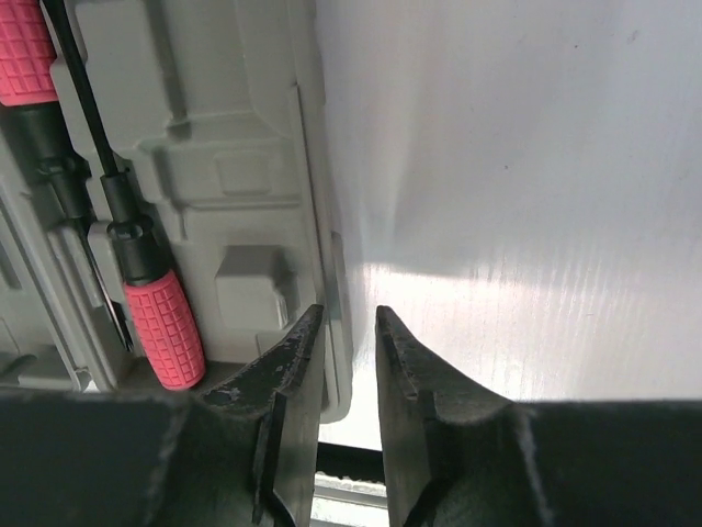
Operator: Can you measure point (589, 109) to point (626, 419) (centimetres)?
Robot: Around 12.5 cm.
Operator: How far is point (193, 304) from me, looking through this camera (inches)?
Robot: Roughly 7.3 in.
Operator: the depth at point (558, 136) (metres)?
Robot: Its depth is about 0.136 m.
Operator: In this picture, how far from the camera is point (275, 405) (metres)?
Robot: Its depth is about 0.068 m.
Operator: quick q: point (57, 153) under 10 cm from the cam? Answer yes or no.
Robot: No.
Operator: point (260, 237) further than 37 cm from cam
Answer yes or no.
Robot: No.
